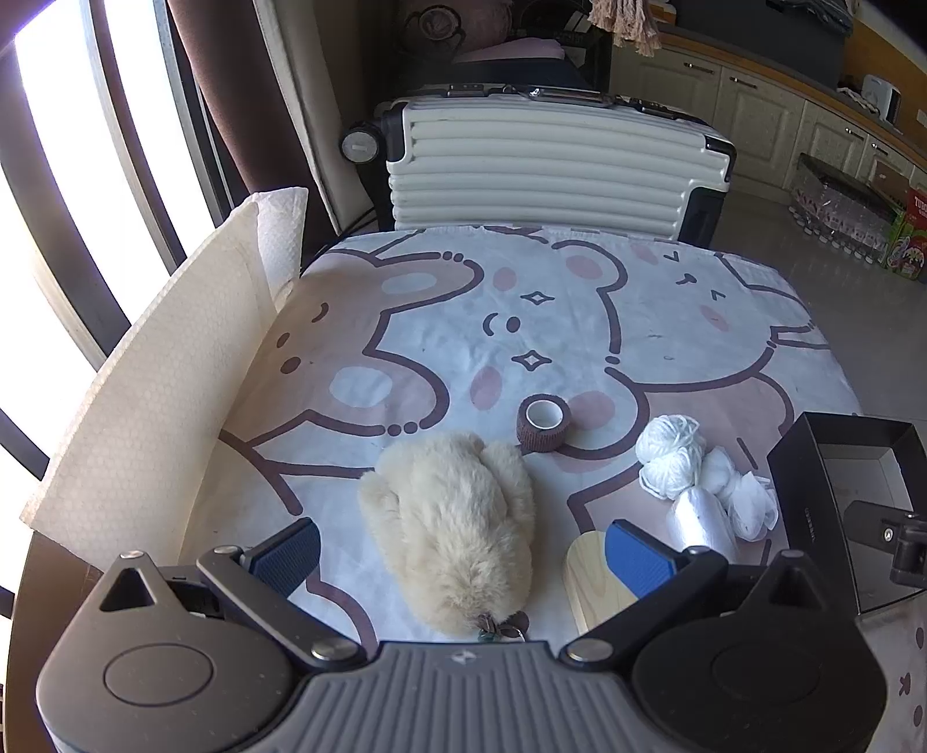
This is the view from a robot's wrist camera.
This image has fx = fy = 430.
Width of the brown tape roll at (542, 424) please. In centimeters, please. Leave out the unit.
4.2
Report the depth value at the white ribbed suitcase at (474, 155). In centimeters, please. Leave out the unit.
48.5
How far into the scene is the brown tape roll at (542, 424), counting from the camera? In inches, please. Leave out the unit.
13.9
